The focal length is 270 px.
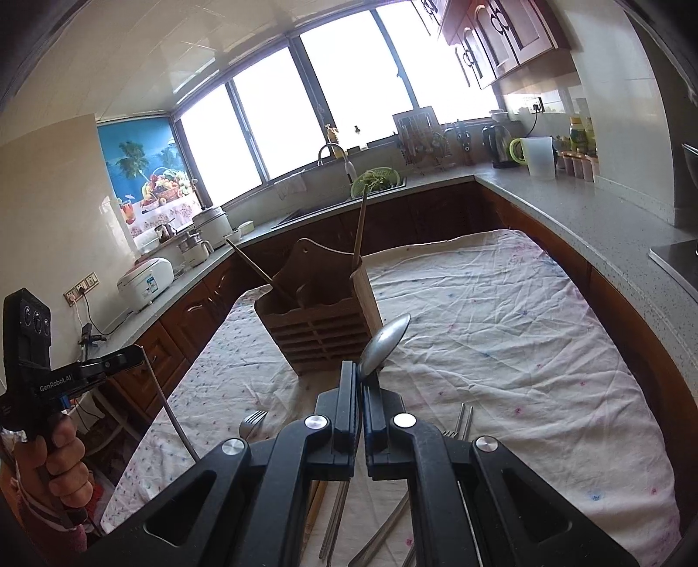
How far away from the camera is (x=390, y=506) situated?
196 millimetres

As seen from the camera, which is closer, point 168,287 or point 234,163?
point 168,287

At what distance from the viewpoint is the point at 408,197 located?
4.041 feet

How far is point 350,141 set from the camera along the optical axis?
1681 mm

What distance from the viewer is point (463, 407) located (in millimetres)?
265

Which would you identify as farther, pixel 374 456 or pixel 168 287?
pixel 168 287

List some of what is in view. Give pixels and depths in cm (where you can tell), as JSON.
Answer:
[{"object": "wooden utensil holder", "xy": [314, 322], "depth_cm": 34.6}, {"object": "U-shaped counter", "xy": [567, 205], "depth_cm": 48.7}, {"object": "cloth-covered table", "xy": [501, 327], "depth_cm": 34.0}, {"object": "thin metal rod", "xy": [174, 418]}, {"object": "metal spoon", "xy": [384, 342], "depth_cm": 11.0}]

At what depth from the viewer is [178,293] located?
1115mm

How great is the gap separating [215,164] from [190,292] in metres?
1.518

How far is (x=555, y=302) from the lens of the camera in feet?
1.070

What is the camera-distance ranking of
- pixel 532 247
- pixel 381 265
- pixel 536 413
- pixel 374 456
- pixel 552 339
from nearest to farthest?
pixel 374 456 < pixel 536 413 < pixel 552 339 < pixel 532 247 < pixel 381 265

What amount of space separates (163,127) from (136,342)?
2126 mm

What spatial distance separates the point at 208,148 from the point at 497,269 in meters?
2.567

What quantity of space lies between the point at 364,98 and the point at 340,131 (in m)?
0.322

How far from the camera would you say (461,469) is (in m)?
0.064

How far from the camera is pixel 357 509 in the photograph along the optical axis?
0.663ft

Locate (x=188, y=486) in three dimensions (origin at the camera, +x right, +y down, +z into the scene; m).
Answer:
(-0.044, 0.049, 0.047)

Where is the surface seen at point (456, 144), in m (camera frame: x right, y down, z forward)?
(0.618, -0.940, 1.347)
